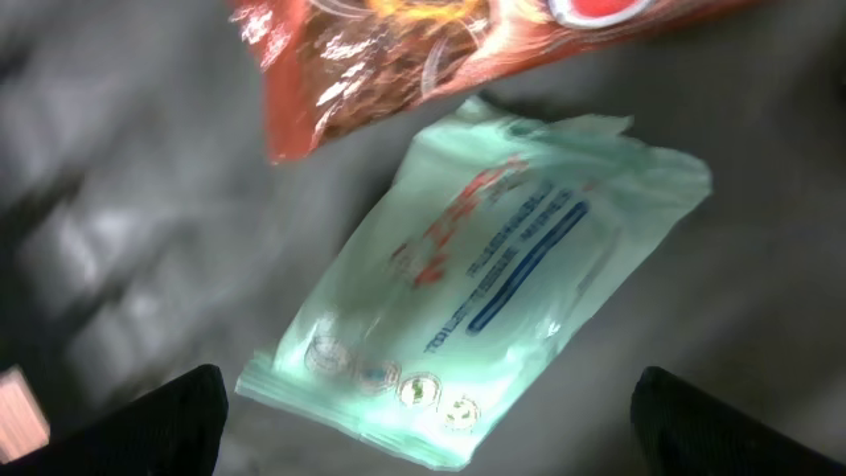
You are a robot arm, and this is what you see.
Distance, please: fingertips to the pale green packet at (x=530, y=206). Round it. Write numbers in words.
Two inches.
